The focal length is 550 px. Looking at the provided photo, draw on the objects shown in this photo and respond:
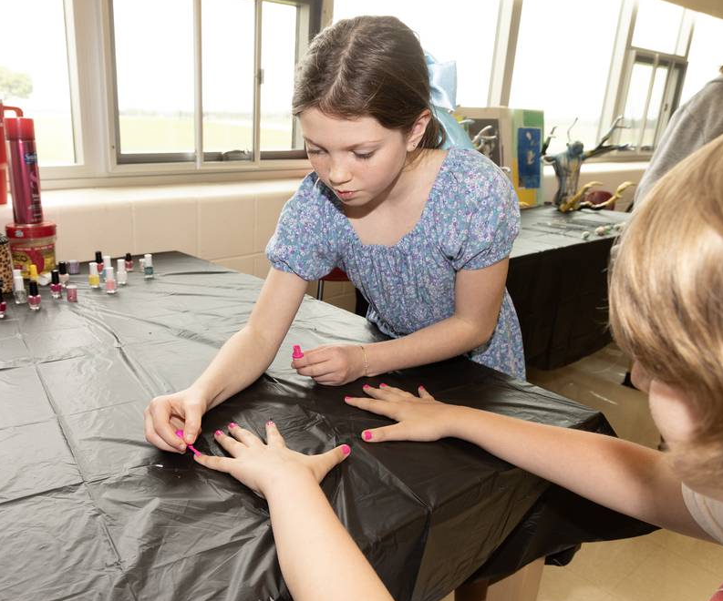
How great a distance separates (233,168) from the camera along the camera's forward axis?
2.14 meters

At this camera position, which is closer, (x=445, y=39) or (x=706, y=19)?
(x=445, y=39)

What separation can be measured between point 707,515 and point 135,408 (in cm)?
71

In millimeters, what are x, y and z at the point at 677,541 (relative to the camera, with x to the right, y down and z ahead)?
(922, 702, 1596)

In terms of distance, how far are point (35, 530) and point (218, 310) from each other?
2.20 feet

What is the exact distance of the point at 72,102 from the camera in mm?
1754

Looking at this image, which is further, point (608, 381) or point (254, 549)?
point (608, 381)

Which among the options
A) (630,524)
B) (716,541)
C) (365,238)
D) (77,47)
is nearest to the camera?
(716,541)

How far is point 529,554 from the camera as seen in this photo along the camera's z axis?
0.81 m

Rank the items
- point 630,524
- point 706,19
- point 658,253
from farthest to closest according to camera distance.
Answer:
point 706,19 → point 630,524 → point 658,253

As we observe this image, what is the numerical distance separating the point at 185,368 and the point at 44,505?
34cm

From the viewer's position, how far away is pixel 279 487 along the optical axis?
1.85ft

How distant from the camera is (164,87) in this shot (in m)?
1.93

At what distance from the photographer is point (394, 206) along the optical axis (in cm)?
97

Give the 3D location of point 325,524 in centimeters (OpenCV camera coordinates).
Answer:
(-3, 22, 53)

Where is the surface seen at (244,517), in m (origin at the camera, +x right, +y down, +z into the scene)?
(-0.12, 0.22, 0.56)

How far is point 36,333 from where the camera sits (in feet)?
3.24

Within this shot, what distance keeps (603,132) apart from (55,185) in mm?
3848

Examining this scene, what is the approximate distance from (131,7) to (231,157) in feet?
1.96

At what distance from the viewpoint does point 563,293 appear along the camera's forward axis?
2251 mm

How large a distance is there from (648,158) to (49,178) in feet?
14.7

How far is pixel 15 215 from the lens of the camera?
1296 mm
